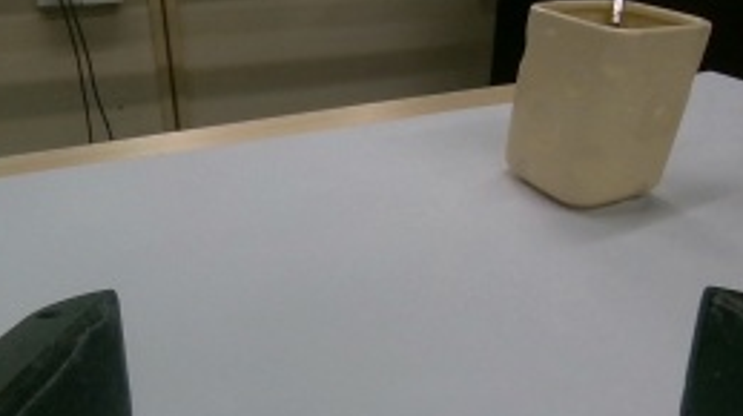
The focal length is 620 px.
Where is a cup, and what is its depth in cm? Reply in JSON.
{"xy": [603, 104], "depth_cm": 34.6}
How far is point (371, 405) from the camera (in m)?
0.24
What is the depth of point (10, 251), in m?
0.33
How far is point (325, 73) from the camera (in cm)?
169.5
